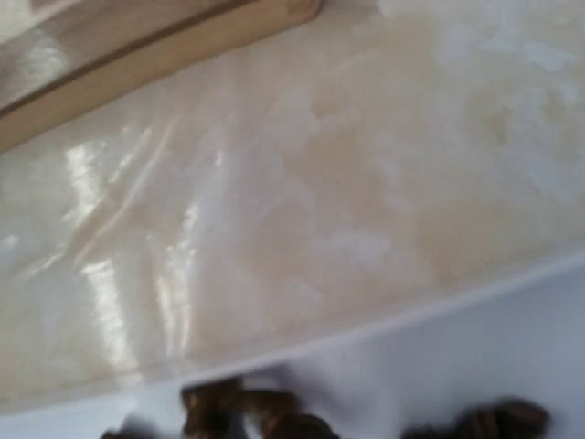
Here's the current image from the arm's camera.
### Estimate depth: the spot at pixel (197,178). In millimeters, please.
142 millimeters or so.

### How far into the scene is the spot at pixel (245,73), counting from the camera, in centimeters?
I'd say 14.1 centimeters.

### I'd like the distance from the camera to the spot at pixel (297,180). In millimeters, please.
Roughly 138 millimeters.

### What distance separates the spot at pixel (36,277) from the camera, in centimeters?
15.0 centimeters, roughly.

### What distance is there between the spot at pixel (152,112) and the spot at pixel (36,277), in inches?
Approximately 2.8 inches.

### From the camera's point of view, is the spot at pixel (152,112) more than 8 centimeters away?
Yes.

